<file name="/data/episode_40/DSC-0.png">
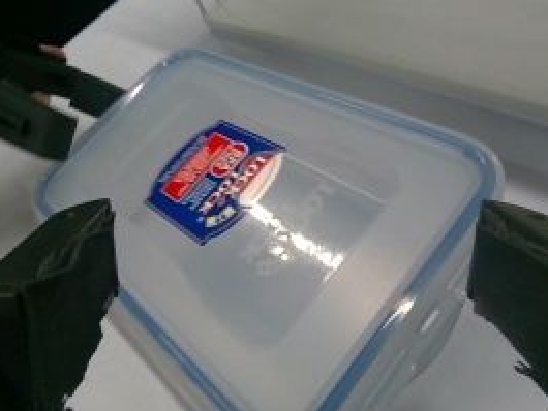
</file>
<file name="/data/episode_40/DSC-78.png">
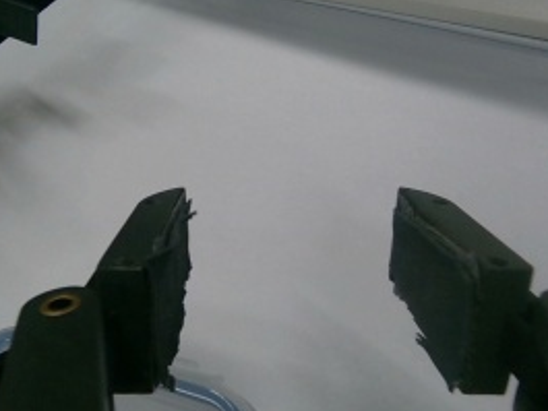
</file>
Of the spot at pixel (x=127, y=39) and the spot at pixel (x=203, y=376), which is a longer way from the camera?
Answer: the spot at pixel (x=127, y=39)
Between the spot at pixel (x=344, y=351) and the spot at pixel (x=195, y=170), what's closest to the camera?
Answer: the spot at pixel (x=344, y=351)
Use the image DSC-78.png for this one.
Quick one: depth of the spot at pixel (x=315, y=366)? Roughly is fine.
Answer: 172 millimetres
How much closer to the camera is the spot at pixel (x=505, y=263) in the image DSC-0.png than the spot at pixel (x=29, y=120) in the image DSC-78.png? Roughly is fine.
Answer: 276 millimetres
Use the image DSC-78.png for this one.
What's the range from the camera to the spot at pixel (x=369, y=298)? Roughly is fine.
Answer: 180 millimetres
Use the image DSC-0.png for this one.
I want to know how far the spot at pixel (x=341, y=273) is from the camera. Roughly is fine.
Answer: 147 millimetres
